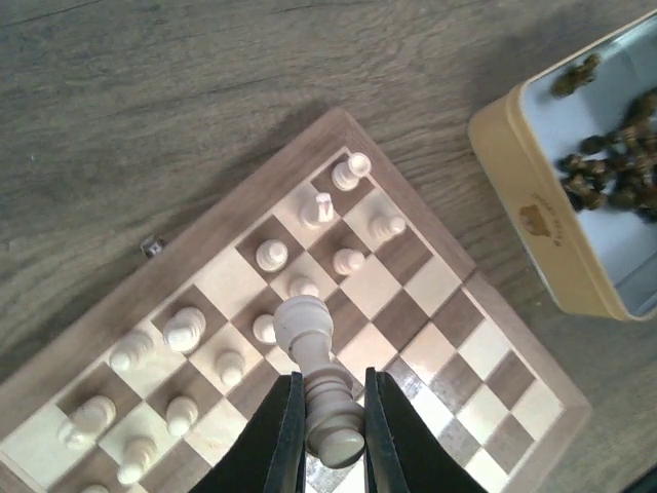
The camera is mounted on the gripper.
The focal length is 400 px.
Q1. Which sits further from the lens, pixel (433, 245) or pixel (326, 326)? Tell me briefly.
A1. Pixel (433, 245).

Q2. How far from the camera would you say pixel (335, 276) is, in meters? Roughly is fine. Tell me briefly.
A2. 0.25 m, roughly.

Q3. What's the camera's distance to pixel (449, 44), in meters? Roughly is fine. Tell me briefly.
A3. 0.31 m.

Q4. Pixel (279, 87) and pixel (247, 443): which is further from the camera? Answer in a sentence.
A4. The more distant is pixel (279, 87).

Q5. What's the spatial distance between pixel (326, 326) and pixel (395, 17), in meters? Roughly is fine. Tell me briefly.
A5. Close to 0.28 m.

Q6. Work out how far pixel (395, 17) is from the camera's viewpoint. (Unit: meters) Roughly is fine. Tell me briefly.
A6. Looks like 0.30 m.

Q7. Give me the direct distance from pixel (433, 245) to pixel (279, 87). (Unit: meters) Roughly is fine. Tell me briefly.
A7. approx 0.15 m

